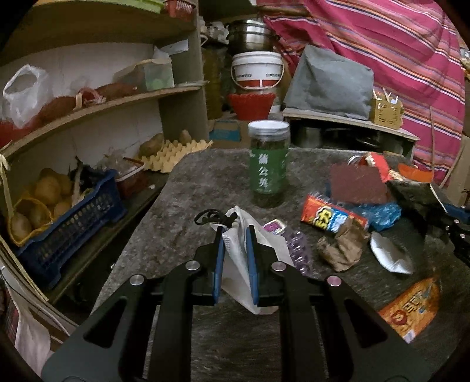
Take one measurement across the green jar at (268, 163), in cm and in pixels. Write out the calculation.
True size ~ 5.4 cm
Edges: (249, 163), (286, 163)
Apparent size = 286 - 249 = 37 px
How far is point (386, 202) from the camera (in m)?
0.180
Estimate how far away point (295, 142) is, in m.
0.935
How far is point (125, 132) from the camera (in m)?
0.626
